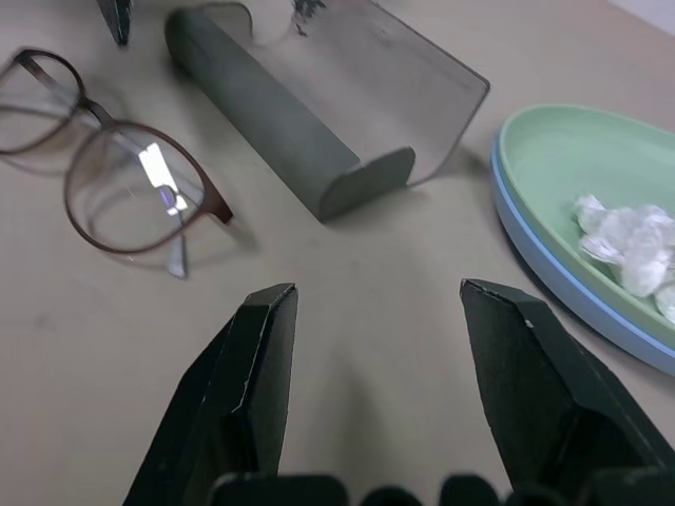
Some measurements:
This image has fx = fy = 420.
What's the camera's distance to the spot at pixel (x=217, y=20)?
Roughly 0.222 metres
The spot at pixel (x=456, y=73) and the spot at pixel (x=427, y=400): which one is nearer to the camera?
The spot at pixel (x=427, y=400)
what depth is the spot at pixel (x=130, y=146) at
Roughly 0.183 metres
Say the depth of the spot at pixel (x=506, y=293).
Roughly 0.085 metres
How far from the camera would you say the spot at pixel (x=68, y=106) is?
Roughly 0.191 metres
